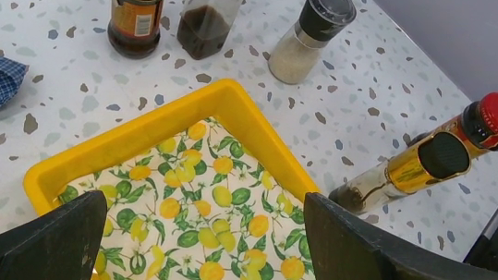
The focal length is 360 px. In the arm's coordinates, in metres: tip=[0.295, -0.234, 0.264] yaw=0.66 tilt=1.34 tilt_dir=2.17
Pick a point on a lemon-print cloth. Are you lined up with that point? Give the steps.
Lemon-print cloth: at (204, 267)
Where the gripper would land if lowered straight down: (153, 275)
Gap right in the picture ≈ 0.048 m
Gap up in the picture ≈ 0.007 m
Picture right, in the arm's axes = (cos(yaw), sin(yaw)) = (cos(0.66), sin(0.66)) = (0.790, 0.613)
Picture up, in the arm's axes = (-sin(yaw), cos(yaw)) = (-0.613, 0.790)
Move = gap right × picture right + gap up × picture up = 0.048 × (0.790, 0.613) + 0.007 × (-0.613, 0.790) = (0.034, 0.035) m
Goal = tip + move = (0.295, -0.234) + (0.034, 0.035) = (0.329, -0.199) m
Distance to move = √(0.034² + 0.035²) = 0.049 m
Lined up (within 0.02 m)? 0.049 ≥ 0.02, so no
